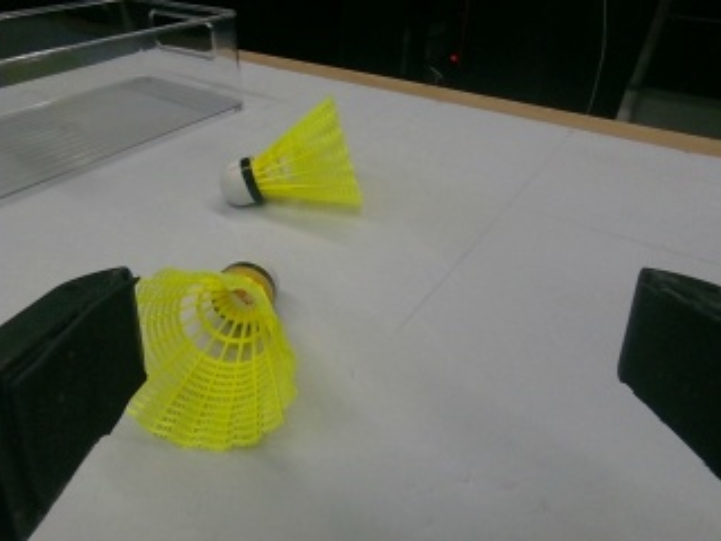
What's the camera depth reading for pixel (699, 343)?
Approximately 7.6 cm
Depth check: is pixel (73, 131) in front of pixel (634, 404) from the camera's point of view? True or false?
False
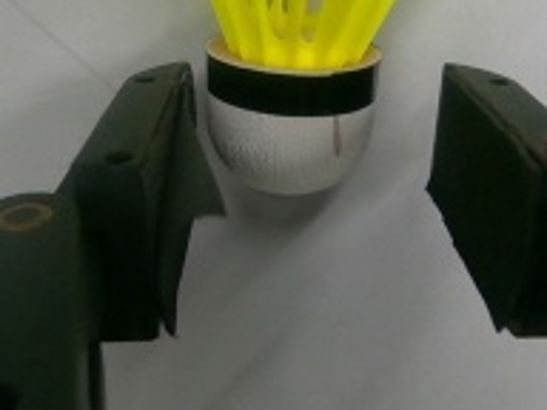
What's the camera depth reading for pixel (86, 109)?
Approximately 10.6 cm
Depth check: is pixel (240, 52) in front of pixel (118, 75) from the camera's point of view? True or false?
True
